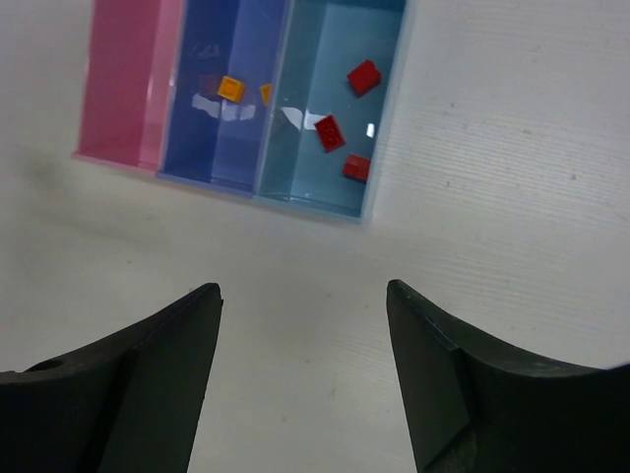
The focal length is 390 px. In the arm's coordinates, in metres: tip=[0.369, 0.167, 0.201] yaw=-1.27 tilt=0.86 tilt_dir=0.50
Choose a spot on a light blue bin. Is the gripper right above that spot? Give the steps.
Light blue bin: pixel (389, 118)
Spot straight below the gripper: (359, 255)
Gap right in the picture ≈ 0.026 m
Gap up in the picture ≈ 0.104 m
Picture right, in the arm's axes = (cos(yaw), sin(yaw)) = (cos(-1.27), sin(-1.27)) = (0.296, -0.955)
Picture up, in the arm's axes = (-sin(yaw), cos(yaw)) = (0.955, 0.296)
Move = gap right × picture right + gap up × picture up = 0.026 × (0.296, -0.955) + 0.104 × (0.955, 0.296) = (0.107, 0.006) m
New position = tip + move = (0.369, 0.167) + (0.107, 0.006) = (0.476, 0.173) m
Length of the move = √(0.107² + 0.006²) = 0.107 m
Lined up (within 0.02 m)? 0.107 ≥ 0.02, so no
